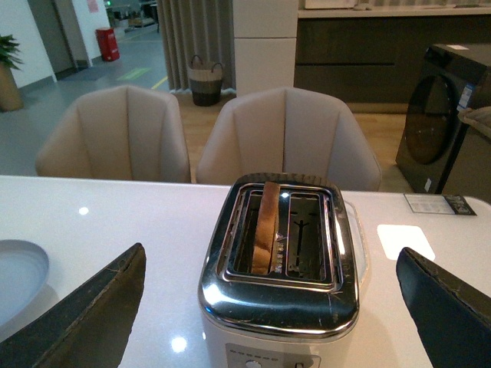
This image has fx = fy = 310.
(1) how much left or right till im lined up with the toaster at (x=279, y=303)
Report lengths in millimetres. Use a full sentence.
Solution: The arm's lateral step to align the jaws with the toaster at (x=279, y=303) is 22 millimetres to the right.
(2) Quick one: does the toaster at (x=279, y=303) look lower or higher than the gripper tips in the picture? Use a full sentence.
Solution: In the picture, the toaster at (x=279, y=303) appears lower than the gripper tips.
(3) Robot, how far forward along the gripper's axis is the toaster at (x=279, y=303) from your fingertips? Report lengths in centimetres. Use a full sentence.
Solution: Ignoring sideways offset, the toaster at (x=279, y=303) is ahead of the fingertips along the approach axis by 10.3 centimetres.
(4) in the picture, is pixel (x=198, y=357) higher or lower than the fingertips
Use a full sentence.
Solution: Pixel (x=198, y=357) is lower in the picture.
